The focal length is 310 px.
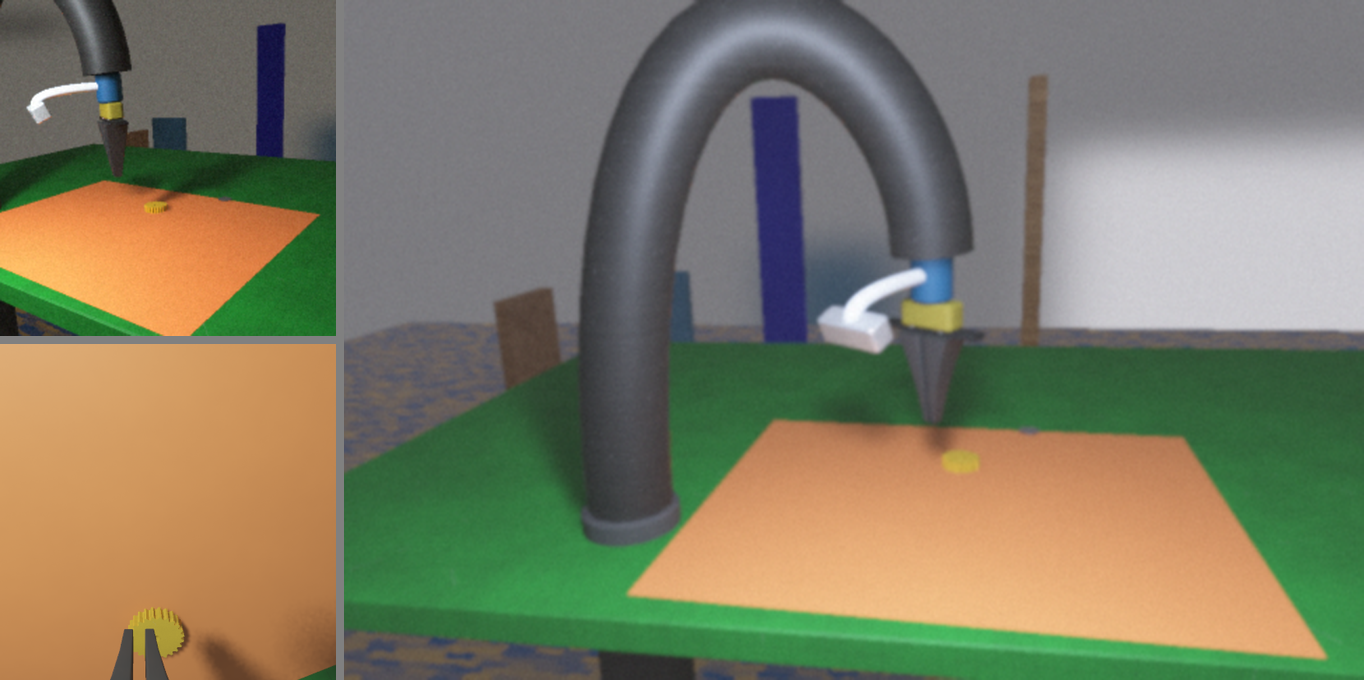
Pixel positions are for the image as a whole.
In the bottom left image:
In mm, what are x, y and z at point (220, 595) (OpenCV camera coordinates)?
(37, 59, 228)

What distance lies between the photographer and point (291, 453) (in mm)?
188

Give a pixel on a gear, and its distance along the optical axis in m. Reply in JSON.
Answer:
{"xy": [163, 627], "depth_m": 0.222}

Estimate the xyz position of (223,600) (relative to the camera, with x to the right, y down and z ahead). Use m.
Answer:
(0.039, 0.064, 0.230)

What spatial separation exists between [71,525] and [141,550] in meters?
0.049

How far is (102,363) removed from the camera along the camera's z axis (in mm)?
157

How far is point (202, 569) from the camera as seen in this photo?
0.712 ft

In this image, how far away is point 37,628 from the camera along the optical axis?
0.740 ft

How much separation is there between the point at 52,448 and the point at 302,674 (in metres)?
0.266

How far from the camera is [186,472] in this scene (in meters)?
0.187

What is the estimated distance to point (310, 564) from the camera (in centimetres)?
22.4

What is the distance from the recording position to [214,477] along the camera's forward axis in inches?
7.47

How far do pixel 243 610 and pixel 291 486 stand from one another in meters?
0.098

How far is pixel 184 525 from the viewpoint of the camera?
20.1 cm
